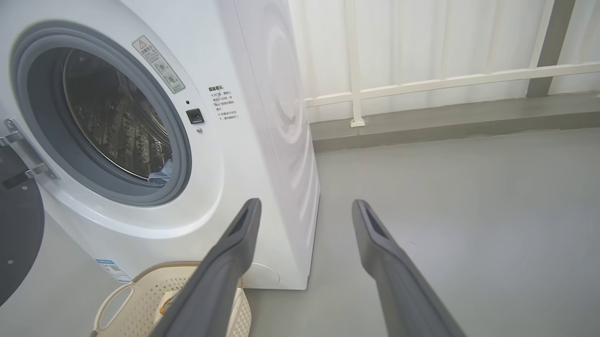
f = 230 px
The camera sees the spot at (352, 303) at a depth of 53.4 cm.
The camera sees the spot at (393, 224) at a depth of 70.4 cm.
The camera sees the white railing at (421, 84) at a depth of 108.6 cm.
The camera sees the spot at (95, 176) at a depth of 48.9 cm.
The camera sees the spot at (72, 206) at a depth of 51.0 cm.
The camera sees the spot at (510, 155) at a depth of 85.7 cm.
